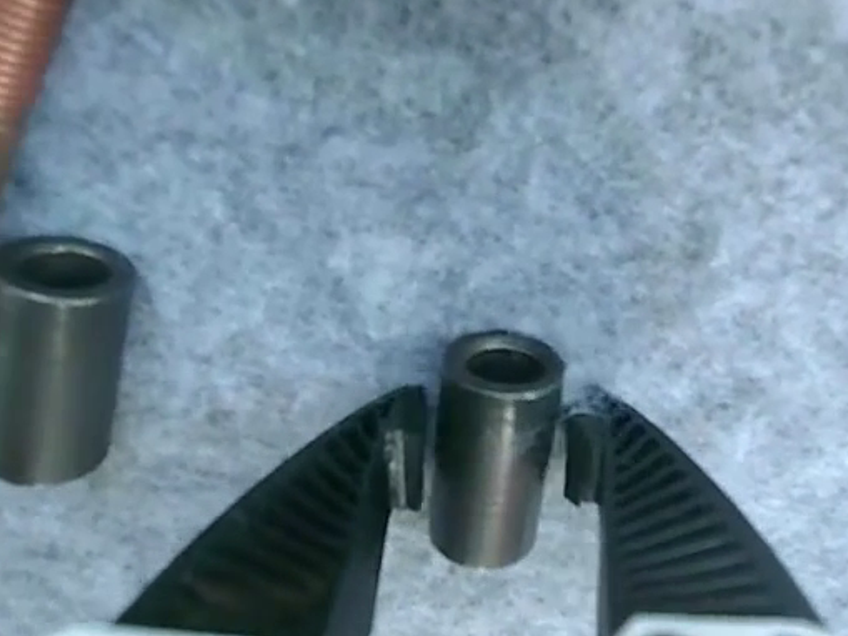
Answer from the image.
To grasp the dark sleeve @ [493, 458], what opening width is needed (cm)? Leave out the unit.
1.7
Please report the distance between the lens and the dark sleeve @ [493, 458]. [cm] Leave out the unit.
10.3
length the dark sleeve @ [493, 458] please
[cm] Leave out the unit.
3.5
